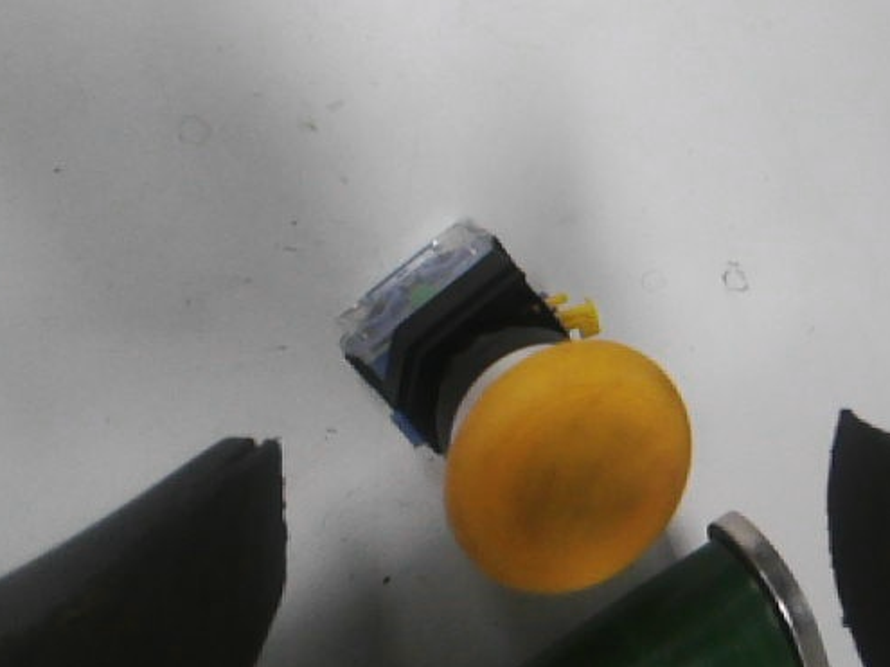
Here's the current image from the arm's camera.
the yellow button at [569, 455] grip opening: 0.038 m
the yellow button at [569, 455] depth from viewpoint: 0.124 m
